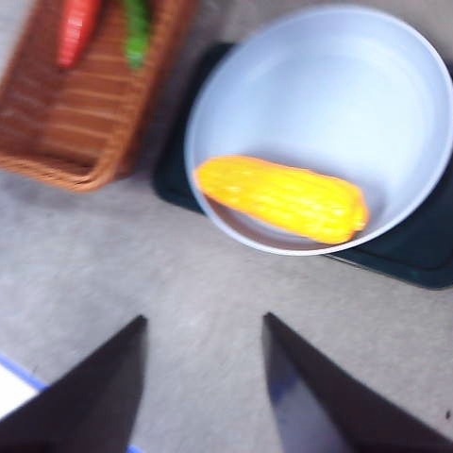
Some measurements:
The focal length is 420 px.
[request] Should a rope on the black tray located at (431, 250) be pulled rightwards to centre it in the frame?
[reply] No.
[request] Swinging the camera right or left: which one points it more at the brown wicker basket located at (59, 127)?
[reply] Left.
[request] If you cut the photo in half but wanted to keep the corn located at (322, 208), which half would you keep, right or left?
[reply] Right.
[request] To push the corn located at (322, 208) off the nearer of the photo's left and right edges, which side of it do I poke, left or right?
[reply] Left.
[request] Which side edge of the frame is the brown wicker basket located at (59, 127) farthest from: right or left?
[reply] Right.
